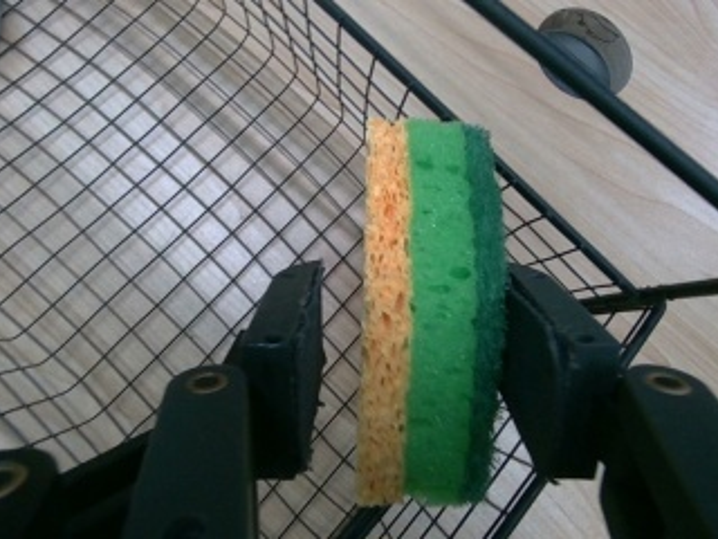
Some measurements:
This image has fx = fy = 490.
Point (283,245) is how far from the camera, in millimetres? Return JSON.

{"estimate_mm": 192}

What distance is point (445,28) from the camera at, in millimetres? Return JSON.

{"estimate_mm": 221}

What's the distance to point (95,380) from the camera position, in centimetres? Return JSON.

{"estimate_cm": 17.4}

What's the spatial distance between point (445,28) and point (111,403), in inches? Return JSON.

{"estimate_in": 8.2}

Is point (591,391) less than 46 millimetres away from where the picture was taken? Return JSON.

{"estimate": false}

